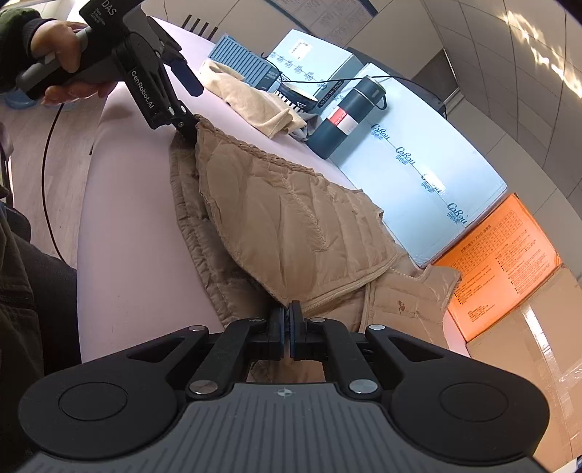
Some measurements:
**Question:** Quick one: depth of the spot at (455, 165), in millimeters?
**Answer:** About 481 millimeters

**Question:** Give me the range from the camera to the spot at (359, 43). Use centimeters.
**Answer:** About 237.0 centimeters

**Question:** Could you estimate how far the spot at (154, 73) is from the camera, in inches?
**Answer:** About 6.6 inches

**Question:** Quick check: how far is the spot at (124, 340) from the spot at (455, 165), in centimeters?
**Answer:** About 62.1 centimeters

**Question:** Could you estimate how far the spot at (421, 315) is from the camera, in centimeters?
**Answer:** About 29.5 centimeters

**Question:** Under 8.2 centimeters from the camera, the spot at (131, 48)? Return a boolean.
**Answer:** False

